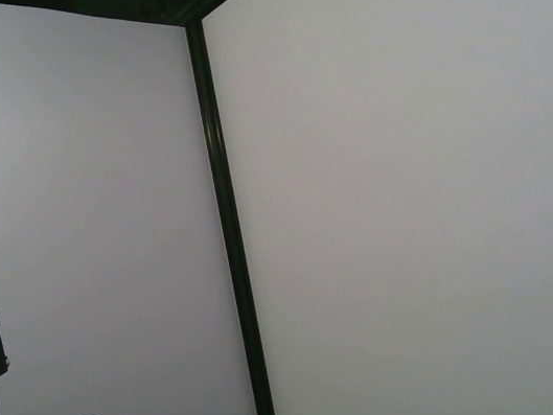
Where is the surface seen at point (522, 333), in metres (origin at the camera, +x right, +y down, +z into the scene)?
(0.319, 0.166, 0.629)

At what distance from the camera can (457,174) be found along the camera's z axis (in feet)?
2.144

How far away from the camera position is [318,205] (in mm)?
824

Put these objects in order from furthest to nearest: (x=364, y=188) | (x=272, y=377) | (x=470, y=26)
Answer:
1. (x=272, y=377)
2. (x=364, y=188)
3. (x=470, y=26)

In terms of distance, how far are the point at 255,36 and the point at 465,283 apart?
564 mm

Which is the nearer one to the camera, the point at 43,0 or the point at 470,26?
the point at 470,26

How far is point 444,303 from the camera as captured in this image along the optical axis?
2.275 ft

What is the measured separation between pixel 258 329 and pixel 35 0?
2.834 meters

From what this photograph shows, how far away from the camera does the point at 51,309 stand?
2.369 ft

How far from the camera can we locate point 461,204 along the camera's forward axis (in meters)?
0.656

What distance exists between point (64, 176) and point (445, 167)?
24.11 inches

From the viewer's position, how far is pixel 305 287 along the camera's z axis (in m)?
0.878

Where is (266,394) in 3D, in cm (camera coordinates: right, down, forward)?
(-2.5, 41.6, 100.1)

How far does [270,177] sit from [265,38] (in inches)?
10.24

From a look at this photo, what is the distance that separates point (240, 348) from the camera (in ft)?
3.280

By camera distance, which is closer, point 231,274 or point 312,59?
point 312,59

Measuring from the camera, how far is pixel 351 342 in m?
0.824

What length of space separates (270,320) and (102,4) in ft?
9.718

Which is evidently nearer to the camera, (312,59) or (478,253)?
(478,253)

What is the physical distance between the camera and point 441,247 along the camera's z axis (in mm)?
685

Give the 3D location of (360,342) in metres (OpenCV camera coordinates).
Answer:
(0.143, 0.236, 0.809)

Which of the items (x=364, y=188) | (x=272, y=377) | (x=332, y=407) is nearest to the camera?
(x=364, y=188)

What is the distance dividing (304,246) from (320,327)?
0.517ft
